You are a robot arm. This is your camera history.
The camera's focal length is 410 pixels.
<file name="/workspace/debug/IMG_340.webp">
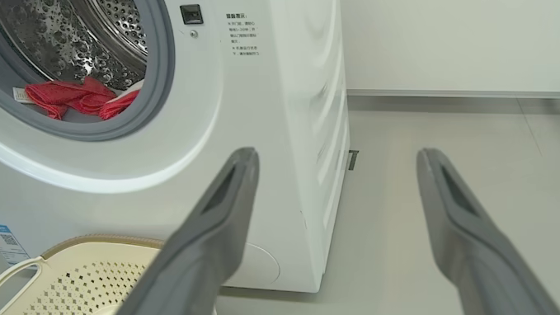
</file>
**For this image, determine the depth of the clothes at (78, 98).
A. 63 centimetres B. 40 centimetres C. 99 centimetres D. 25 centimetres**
A.

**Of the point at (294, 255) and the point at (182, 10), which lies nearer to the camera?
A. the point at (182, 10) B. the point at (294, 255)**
A.

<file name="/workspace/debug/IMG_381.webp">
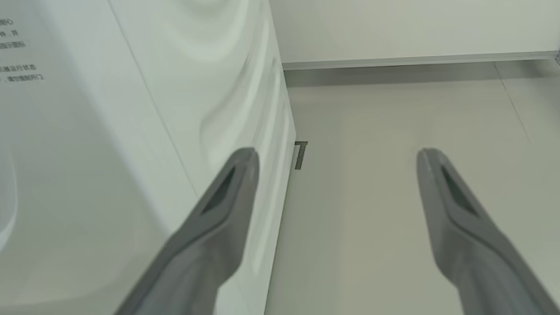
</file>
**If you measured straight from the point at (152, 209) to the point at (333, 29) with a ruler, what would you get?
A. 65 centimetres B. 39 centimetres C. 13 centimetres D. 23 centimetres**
A.

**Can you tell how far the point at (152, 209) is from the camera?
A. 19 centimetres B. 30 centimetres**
B.

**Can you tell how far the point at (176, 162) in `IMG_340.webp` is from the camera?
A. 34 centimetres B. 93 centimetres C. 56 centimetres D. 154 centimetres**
C.

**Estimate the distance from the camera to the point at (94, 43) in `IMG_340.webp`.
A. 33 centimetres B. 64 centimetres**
B.

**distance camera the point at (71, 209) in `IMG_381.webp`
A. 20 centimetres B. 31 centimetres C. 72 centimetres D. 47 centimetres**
B.

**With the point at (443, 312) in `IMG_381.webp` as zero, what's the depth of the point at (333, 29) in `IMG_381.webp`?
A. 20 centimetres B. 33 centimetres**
B.

